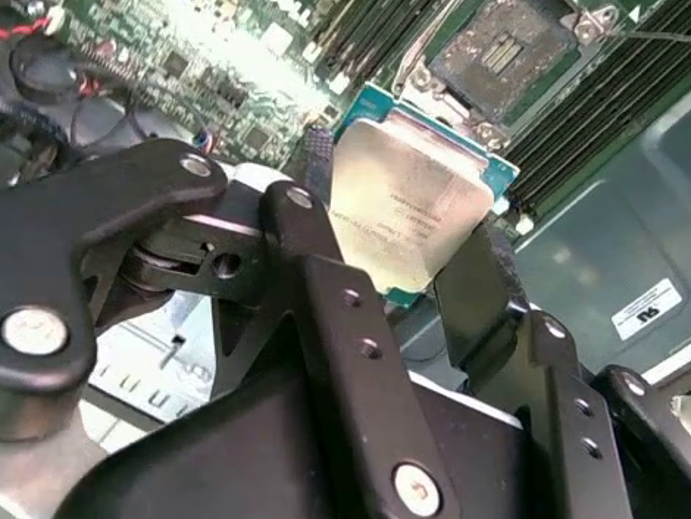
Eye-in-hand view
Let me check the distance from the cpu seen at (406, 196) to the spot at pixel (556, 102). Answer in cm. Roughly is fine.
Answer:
They're about 20cm apart.
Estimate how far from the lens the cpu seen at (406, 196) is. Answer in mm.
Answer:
Approximately 146mm.
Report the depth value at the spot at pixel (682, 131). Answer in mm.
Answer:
It's 299mm away.
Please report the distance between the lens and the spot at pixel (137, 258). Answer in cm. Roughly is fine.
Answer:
The camera is 10cm from the spot at pixel (137, 258).
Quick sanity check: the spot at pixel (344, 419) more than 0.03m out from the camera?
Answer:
Yes
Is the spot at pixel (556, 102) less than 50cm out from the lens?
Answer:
Yes
